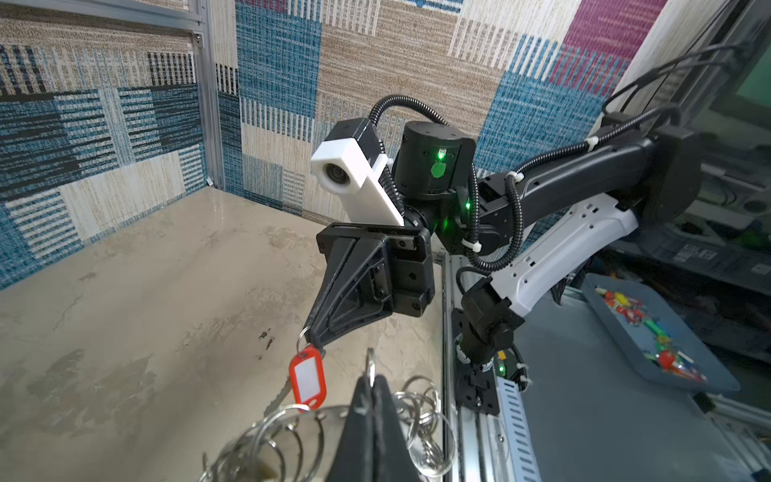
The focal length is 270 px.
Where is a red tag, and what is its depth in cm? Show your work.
Location: (306, 368)
Endpoints: (303, 349), (312, 408)
Size in pixels = sqrt((312 - 303)^2 + (408 - 349)^2) = 60 px
Actual size: about 3.8 cm
Distance from the camera = focal length * actual size / size in pixels = 270 * 3.8 / 60 = 17.1 cm
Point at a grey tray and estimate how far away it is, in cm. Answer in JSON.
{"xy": [633, 337], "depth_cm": 64.4}
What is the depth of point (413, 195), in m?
0.272
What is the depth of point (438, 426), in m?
0.405
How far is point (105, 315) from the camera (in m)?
0.426
